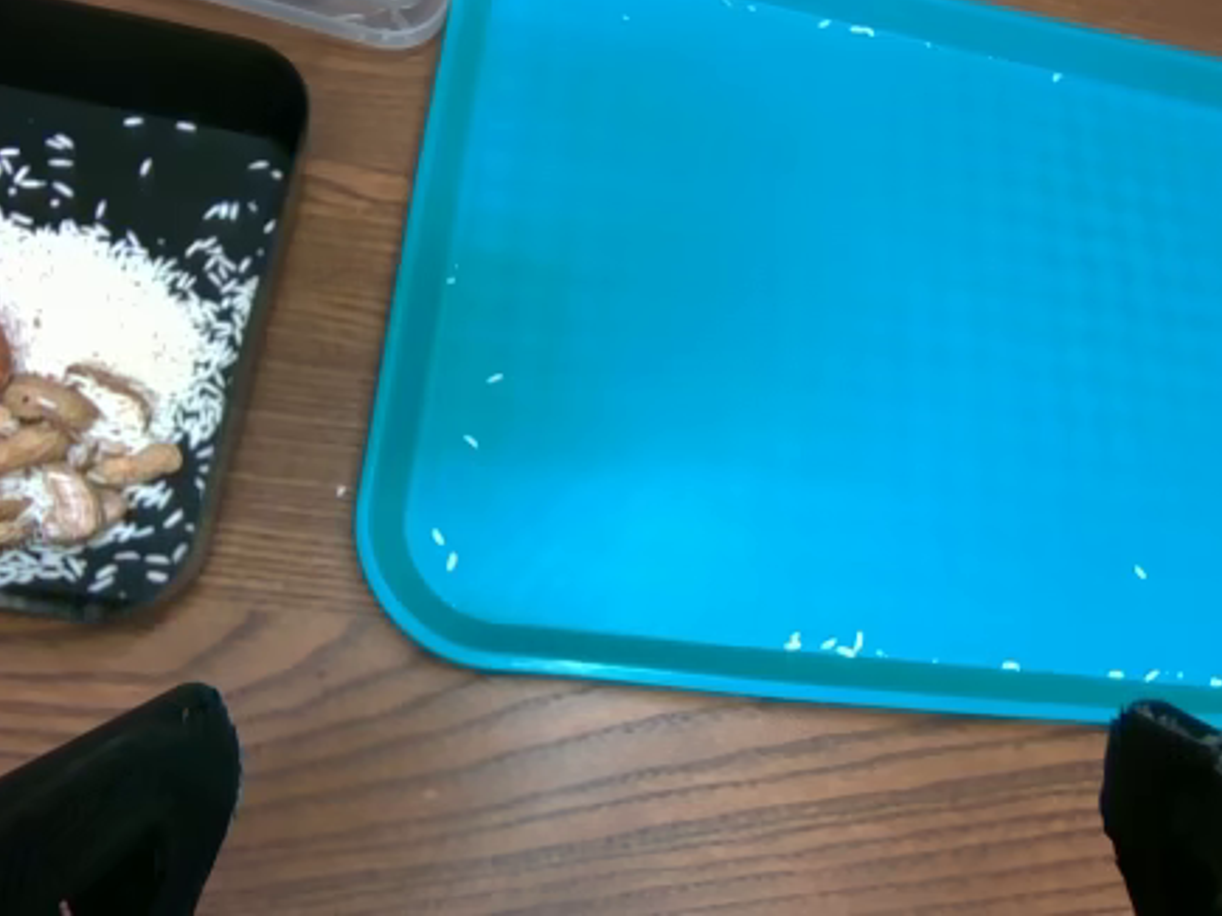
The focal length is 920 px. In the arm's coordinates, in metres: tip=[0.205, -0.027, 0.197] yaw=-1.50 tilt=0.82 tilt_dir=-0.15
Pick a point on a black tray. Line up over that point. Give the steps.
Black tray: pixel (74, 63)
Where the gripper would land: (517, 731)
Offset right in the image ≈ -0.162 m
Offset up in the image ≈ 0.208 m
Image right, in the arm's axes = (cos(yaw), sin(yaw)) = (cos(-1.50), sin(-1.50)) = (0.071, -0.997)
Image up, in the arm's axes = (-sin(yaw), cos(yaw)) = (0.997, 0.071)
Move = offset right × image right + offset up × image up = -0.162 × (0.071, -0.997) + 0.208 × (0.997, 0.071) = (0.196, 0.176) m
Target = tip + move = (0.205, -0.027) + (0.196, 0.176) = (0.401, 0.149) m
Distance to move = √(0.196² + 0.176²) = 0.263 m
Lined up already (within 0.02 m)? 0.263 ≥ 0.02, so no
